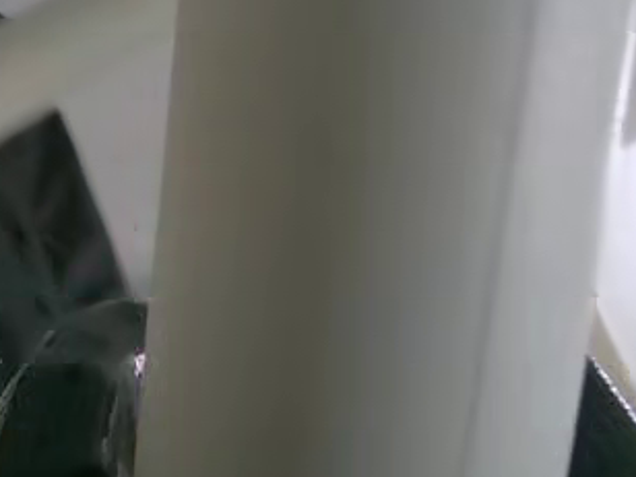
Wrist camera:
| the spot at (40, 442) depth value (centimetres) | 6.2 |
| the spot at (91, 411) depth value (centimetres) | 6.6 |
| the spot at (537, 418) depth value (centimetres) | 5.8 |
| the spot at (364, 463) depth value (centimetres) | 5.4 |
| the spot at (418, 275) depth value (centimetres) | 5.5 |
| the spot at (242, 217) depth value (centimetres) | 5.7 |
